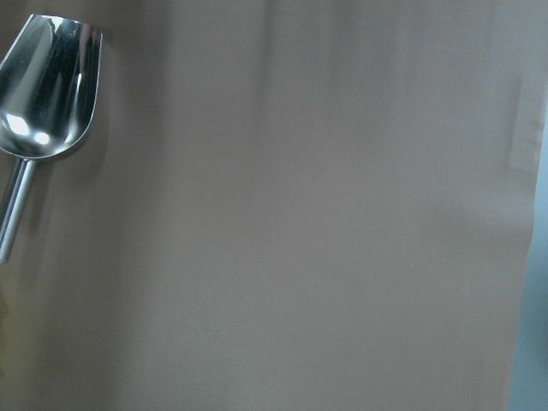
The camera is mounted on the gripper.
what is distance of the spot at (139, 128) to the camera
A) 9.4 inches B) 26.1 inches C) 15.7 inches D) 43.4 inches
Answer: C
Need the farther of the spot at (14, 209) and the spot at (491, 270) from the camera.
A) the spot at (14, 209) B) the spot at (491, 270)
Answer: B
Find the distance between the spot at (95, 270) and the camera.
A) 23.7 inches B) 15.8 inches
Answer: B
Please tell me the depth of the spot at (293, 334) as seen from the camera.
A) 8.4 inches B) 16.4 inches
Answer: B
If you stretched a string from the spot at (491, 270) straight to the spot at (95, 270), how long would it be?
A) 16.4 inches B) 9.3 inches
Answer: A
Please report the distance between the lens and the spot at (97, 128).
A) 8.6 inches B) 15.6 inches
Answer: B
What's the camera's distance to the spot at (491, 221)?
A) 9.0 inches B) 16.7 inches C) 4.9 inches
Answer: B
